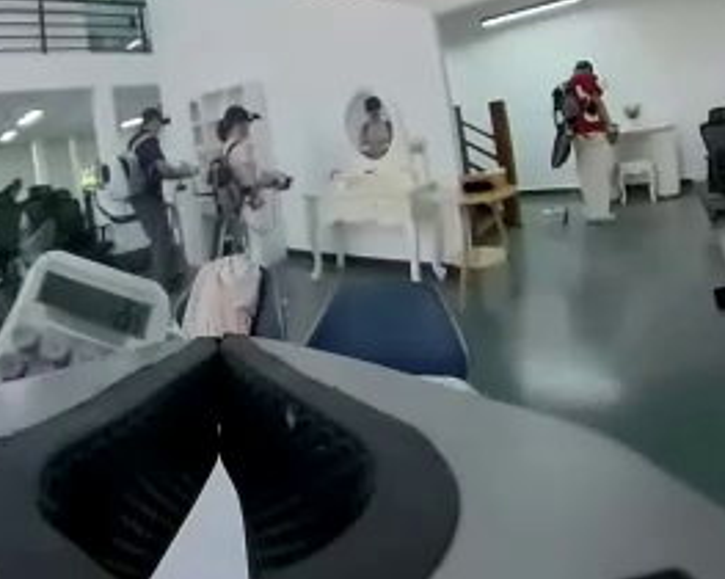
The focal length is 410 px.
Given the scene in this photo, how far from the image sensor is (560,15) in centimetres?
410.9

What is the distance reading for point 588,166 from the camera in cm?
390.2

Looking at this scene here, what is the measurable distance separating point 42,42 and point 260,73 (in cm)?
278.9

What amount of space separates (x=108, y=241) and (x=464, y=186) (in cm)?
333.7

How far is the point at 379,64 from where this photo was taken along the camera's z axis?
2951 mm

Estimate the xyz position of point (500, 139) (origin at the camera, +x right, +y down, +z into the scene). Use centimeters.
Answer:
(139.5, -136.4, 402.4)

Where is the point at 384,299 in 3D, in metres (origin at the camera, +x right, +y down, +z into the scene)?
(0.061, 0.026, 1.232)

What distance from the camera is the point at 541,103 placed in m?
4.66

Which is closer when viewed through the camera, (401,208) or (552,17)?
(401,208)

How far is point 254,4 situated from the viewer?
3.23m

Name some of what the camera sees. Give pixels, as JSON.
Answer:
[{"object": "calculator", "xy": [81, 318]}]

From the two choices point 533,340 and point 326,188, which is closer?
point 533,340

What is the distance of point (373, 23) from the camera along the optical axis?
9.300 feet

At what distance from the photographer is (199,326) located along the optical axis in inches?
57.15

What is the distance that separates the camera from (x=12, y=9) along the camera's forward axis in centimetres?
280.6

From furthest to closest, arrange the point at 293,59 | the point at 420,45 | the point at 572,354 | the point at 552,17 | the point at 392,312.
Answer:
the point at 552,17 > the point at 293,59 > the point at 420,45 > the point at 572,354 > the point at 392,312

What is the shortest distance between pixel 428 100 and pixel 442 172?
52.7cm

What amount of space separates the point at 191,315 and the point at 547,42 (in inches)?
192.23
